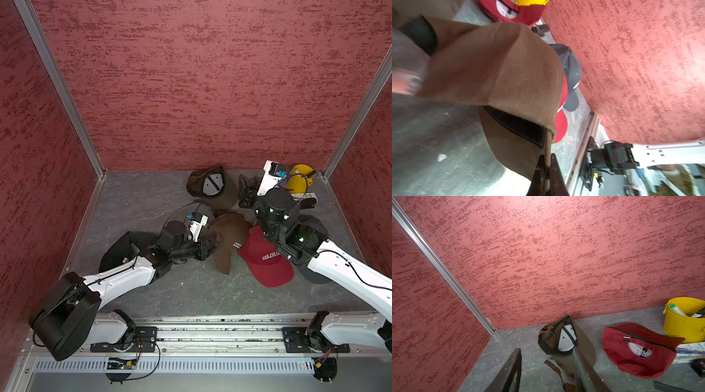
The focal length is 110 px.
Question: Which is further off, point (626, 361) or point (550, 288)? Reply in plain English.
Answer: Point (550, 288) is deeper.

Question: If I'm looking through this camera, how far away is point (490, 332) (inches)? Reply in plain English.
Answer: It's 32.3 inches away.

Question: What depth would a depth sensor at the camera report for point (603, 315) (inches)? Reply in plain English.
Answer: I'd estimate 22.8 inches.

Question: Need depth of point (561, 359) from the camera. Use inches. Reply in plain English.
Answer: Its depth is about 17.9 inches.

